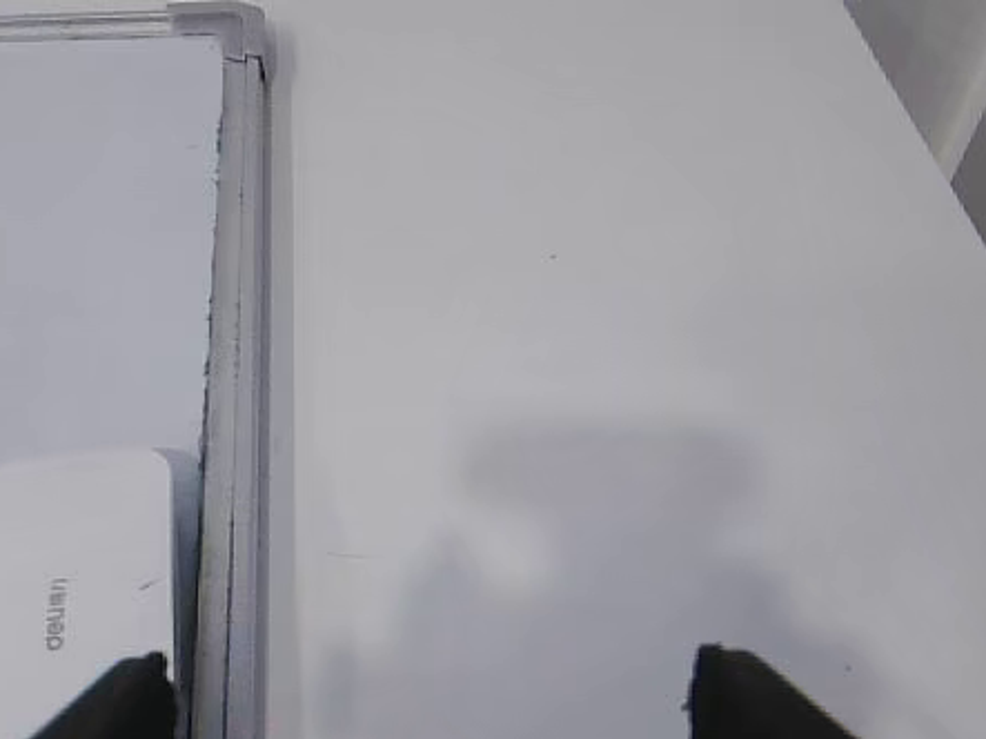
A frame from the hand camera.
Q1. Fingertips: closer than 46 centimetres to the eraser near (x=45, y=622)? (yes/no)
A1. yes

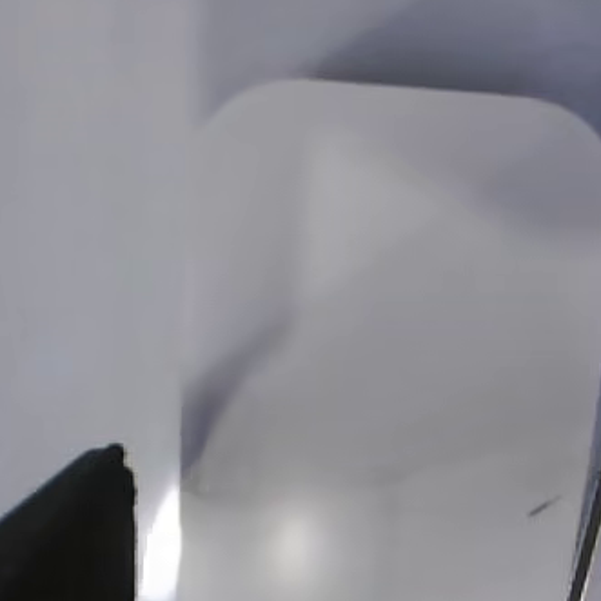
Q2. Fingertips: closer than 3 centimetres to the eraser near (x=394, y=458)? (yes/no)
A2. yes

